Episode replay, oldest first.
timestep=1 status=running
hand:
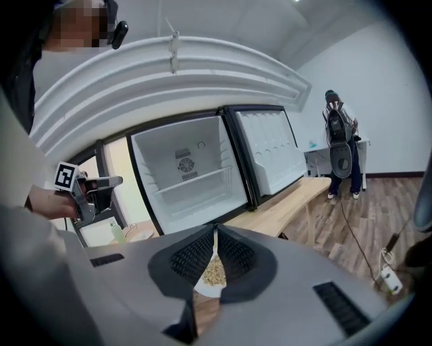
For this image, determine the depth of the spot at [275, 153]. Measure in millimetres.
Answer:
Around 453 millimetres.
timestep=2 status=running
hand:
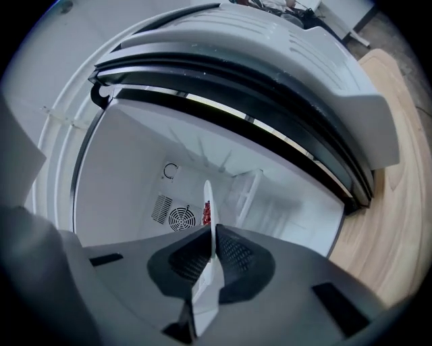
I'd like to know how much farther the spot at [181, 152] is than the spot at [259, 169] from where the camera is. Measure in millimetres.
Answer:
Around 84 millimetres.
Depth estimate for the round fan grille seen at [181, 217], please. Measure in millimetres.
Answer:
Around 281 millimetres.
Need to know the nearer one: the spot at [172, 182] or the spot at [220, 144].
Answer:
The spot at [220, 144].
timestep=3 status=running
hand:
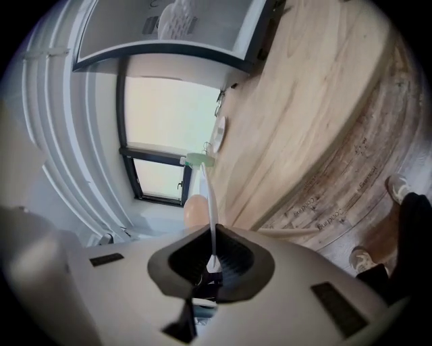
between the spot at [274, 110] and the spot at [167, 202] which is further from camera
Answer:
The spot at [167, 202].
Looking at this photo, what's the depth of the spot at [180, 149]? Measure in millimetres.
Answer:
Around 1141 millimetres.
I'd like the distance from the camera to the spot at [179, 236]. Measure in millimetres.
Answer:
Around 77 millimetres.
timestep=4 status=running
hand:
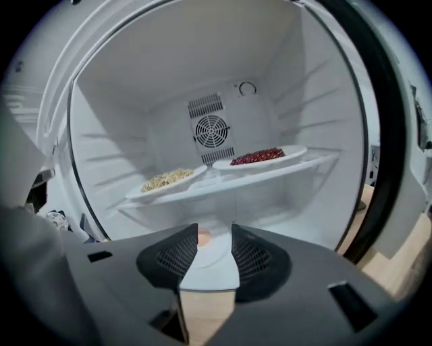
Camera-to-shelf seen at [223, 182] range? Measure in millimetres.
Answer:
Around 108 millimetres.
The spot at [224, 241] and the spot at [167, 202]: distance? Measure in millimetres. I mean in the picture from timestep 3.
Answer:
Around 1766 millimetres.
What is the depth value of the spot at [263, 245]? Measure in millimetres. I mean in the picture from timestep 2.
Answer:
Around 61 millimetres.
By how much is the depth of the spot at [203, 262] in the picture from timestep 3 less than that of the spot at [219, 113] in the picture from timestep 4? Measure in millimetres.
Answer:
155 millimetres.
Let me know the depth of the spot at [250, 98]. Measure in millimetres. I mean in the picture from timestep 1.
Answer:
Around 1249 millimetres.
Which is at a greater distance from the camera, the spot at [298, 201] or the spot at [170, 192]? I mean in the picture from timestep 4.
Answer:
The spot at [298, 201].
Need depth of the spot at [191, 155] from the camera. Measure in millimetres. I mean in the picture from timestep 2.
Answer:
Around 208 millimetres.
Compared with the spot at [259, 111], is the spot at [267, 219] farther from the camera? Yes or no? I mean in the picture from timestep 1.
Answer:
No.
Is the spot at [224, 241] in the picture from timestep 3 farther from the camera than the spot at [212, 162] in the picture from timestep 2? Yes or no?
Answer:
No.
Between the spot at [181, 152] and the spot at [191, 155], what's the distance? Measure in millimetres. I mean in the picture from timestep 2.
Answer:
Around 27 millimetres.
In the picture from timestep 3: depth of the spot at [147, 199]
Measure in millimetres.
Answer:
Around 1511 millimetres.
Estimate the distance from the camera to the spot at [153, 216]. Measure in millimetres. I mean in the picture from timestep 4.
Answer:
Around 204 millimetres.
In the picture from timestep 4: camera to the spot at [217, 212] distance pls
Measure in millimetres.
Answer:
Around 311 millimetres.
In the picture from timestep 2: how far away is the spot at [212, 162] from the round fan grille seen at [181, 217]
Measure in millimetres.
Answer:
Around 202 millimetres.
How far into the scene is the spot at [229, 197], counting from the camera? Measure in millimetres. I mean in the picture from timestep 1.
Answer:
Around 576 millimetres.
